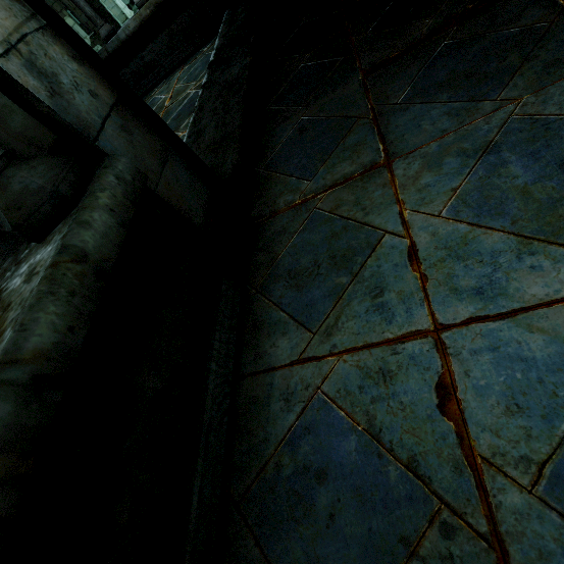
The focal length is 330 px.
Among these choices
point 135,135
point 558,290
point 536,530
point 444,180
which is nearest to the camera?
point 536,530

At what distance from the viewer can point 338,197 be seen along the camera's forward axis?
1.75 meters

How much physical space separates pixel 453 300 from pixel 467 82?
1.28m

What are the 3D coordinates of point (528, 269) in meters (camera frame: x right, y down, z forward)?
(0.81, -0.04, 1.04)

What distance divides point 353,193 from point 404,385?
3.32 feet

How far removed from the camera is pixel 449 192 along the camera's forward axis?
4.47 feet

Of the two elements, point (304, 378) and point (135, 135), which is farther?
point (135, 135)

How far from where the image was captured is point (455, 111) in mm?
1600

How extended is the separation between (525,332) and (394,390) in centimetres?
44

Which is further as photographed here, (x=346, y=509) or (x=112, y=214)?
(x=112, y=214)

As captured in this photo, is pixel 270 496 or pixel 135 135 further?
pixel 135 135

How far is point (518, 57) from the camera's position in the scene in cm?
154

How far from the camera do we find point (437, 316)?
1.14 metres

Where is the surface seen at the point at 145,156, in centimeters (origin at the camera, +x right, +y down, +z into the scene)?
(-69, -64, 166)

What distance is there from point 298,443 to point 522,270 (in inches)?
38.7

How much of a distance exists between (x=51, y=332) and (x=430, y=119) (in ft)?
6.18

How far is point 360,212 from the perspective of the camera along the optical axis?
63.0 inches

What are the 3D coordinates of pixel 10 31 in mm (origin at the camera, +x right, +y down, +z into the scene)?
(-1030, -957, 1263)

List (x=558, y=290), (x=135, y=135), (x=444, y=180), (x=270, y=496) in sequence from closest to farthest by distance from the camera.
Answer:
(x=558, y=290) → (x=270, y=496) → (x=444, y=180) → (x=135, y=135)

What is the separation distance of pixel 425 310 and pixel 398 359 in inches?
8.1

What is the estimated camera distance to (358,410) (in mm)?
1144

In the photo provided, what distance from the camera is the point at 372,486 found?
1008mm

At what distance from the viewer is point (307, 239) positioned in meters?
1.72
